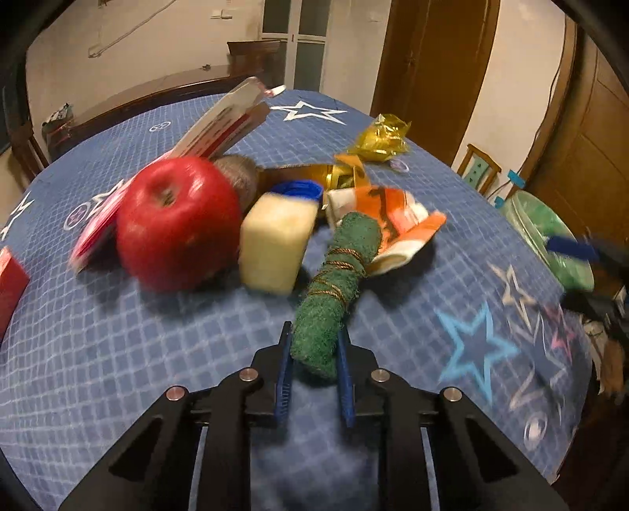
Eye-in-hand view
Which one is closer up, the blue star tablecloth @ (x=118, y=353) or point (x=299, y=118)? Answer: The blue star tablecloth @ (x=118, y=353).
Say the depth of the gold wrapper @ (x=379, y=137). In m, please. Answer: About 0.245m.
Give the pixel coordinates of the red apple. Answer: (x=177, y=224)
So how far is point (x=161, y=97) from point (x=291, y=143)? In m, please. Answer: About 0.749m.
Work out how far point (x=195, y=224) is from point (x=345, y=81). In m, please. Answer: About 2.416m.
